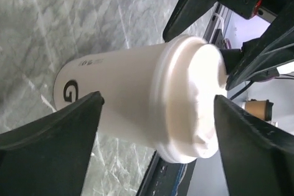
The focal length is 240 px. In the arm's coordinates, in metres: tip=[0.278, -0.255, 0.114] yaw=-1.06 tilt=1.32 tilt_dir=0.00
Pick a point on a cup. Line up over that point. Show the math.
Cup: at (136, 100)
Where the gripper would land: (156, 98)
Offset right in the picture: about -0.005 m
Offset up in the picture: about -0.002 m
Picture right, in the arm's axes = (cos(yaw), sin(yaw)) = (cos(-1.06), sin(-1.06)) = (0.489, -0.872)
Picture up, in the arm's axes = (-sin(yaw), cos(yaw)) = (0.872, 0.489)
Move = offset right * picture right + offset up * picture up = -0.005 * (0.489, -0.872) + (-0.002) * (0.872, 0.489) = (-0.004, 0.003) m
Target = tip + move = (0.278, -0.255) + (-0.004, 0.003) = (0.274, -0.252) m
Distance to move = sqrt((-0.004)^2 + 0.003^2) = 0.005 m
Lined up before moving (within 0.02 m)? 0.005 < 0.02, so yes
